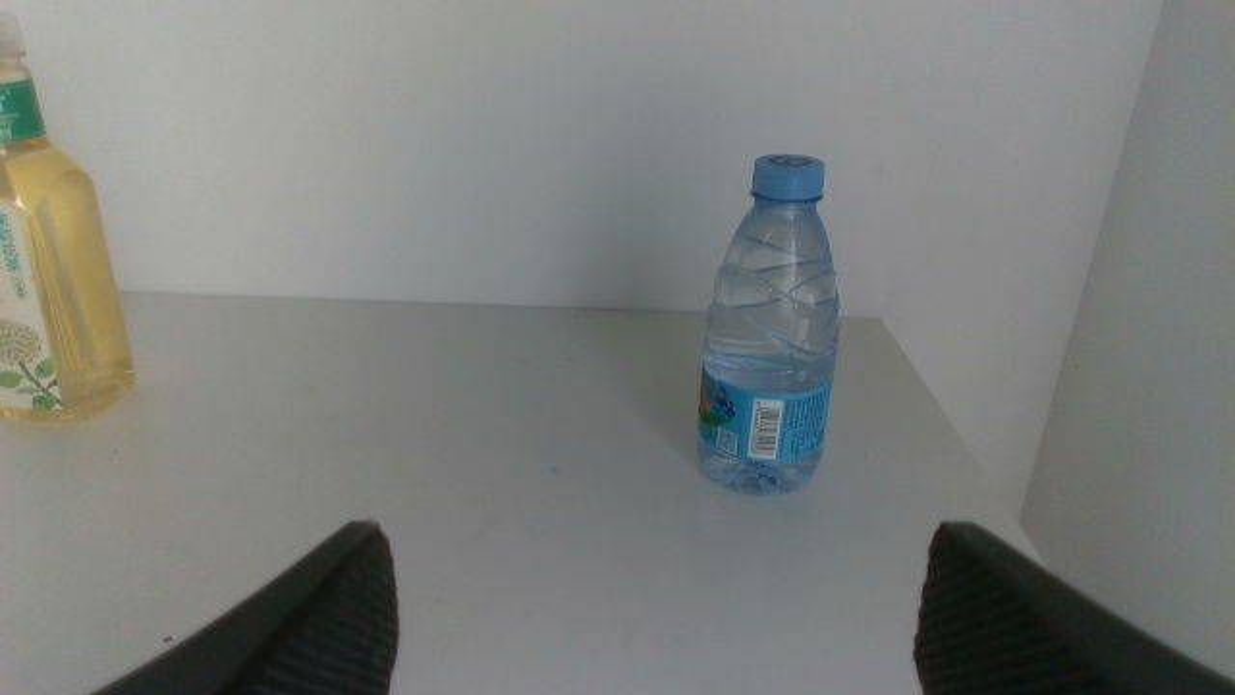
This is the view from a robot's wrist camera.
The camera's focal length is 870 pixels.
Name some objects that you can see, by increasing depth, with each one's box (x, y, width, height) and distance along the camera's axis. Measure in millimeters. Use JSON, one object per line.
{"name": "clear plastic water bottle", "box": [699, 154, 140, 340], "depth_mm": 411}
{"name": "yellow oil bottle", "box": [0, 12, 135, 409], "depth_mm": 466}

